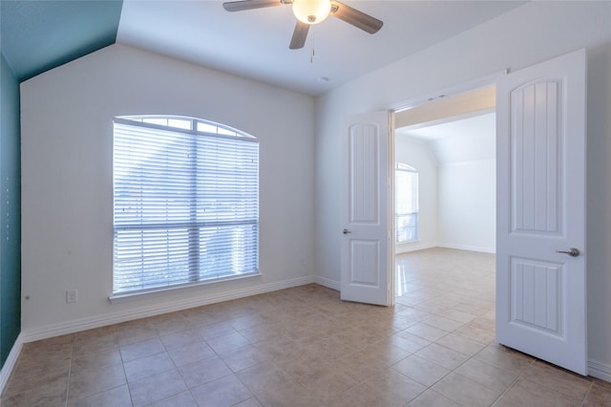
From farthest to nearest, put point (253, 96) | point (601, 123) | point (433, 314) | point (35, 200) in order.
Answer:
point (253, 96), point (433, 314), point (35, 200), point (601, 123)

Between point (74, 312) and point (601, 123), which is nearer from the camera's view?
point (601, 123)

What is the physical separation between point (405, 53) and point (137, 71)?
3.00m

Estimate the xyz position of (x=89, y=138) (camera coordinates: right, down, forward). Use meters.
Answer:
(-2.20, -0.67, 2.98)

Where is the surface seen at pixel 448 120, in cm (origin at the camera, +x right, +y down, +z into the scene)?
(231, -133, 473)

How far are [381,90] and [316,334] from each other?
9.78 feet

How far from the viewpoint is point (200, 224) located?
3.65m

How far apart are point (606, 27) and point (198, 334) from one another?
419 centimetres

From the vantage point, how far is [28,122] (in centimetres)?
271

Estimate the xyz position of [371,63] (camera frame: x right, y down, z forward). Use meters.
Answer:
(0.81, -1.72, 3.59)

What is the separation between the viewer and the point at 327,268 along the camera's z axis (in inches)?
178

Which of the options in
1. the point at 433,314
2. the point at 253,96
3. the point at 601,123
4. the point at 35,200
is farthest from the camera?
the point at 253,96

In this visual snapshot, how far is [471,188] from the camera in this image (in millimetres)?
7871

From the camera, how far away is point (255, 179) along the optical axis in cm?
412

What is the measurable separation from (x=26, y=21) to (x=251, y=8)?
149 cm

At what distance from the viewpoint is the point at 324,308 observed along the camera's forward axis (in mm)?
3576

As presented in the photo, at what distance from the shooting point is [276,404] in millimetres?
1864

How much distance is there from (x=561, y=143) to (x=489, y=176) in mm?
5997

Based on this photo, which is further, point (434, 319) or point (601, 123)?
point (434, 319)

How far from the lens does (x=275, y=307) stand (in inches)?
142

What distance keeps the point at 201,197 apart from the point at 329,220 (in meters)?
1.89

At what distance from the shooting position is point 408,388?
2014 millimetres
